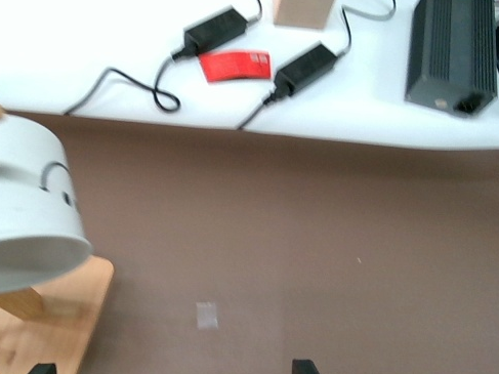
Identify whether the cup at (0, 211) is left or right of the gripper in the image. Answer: Left.
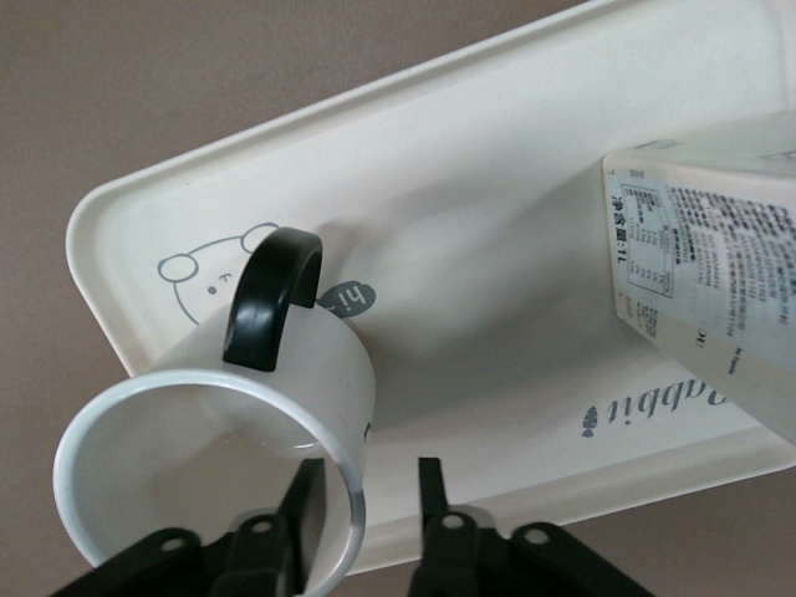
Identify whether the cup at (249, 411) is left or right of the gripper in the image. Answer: Left.
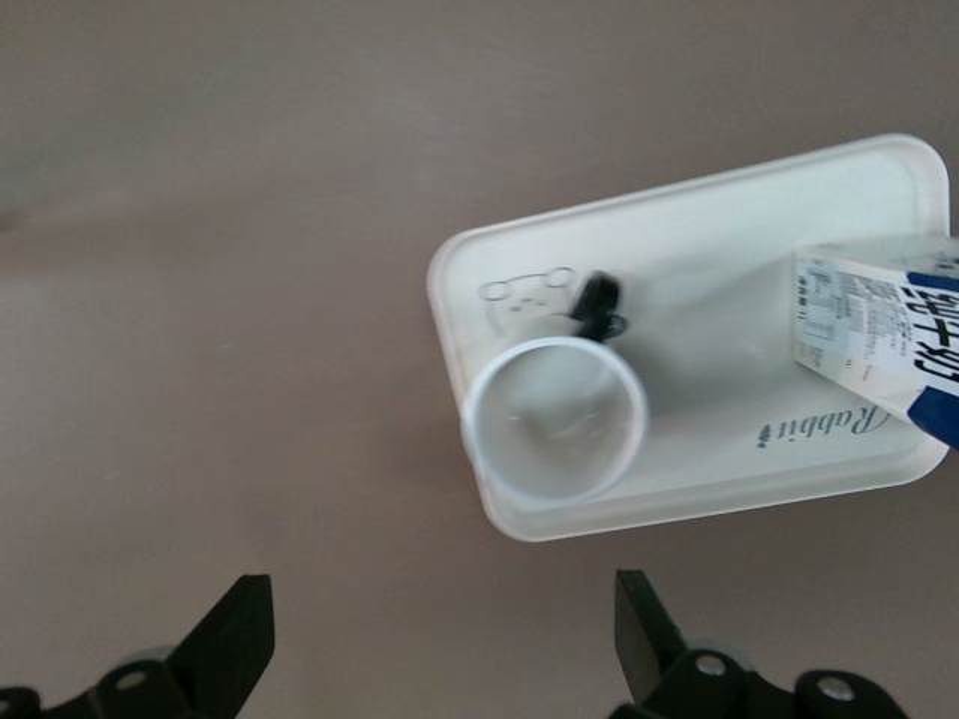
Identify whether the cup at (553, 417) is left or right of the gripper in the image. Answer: Right.
